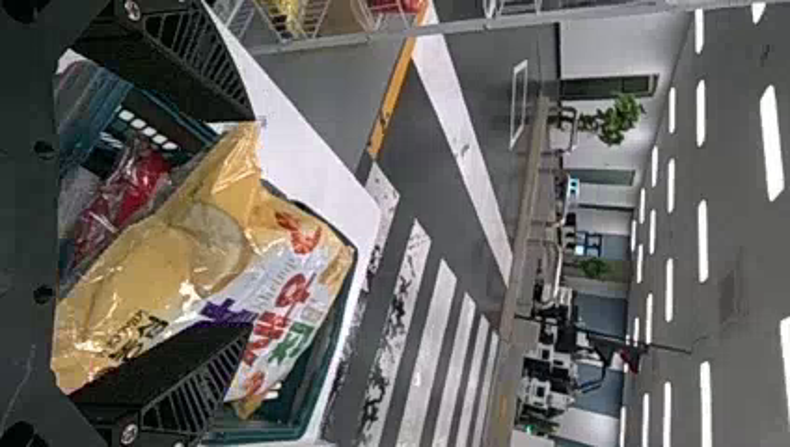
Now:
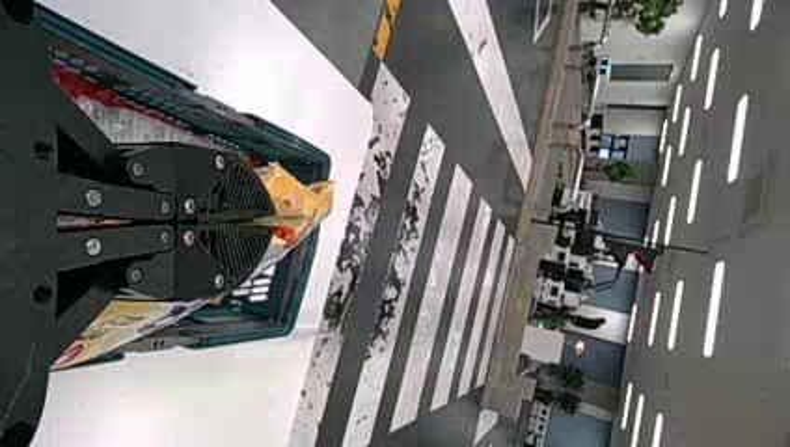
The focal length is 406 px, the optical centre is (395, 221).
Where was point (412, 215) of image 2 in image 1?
[399, 309]
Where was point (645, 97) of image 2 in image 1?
[613, 199]
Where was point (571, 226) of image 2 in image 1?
[553, 322]
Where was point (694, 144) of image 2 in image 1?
[662, 244]
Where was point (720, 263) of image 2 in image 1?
[704, 363]
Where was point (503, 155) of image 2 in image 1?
[485, 249]
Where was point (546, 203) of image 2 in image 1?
[528, 299]
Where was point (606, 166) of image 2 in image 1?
[582, 262]
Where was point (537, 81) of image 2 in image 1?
[515, 182]
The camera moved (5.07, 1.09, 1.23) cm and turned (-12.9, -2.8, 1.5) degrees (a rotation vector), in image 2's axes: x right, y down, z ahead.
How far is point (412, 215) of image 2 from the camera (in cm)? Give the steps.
In image 1: (399, 309)
Lens distortion: small
Without the rotation = (399, 309) rotated by (12.9, 2.8, -1.5) degrees = (420, 216)
Parallax in x = 420 - 412 = 8 px, too small to triangulate
Depth by eye ~ 284.4 cm
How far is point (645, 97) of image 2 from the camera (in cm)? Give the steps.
In image 1: (613, 199)
Lens distortion: small
Without the rotation = (613, 199) rotated by (12.9, 2.8, -1.5) degrees = (647, 96)
Parallax in x = 647 - 645 = 2 px, too small to triangulate
Depth by eye ~ 1334.6 cm
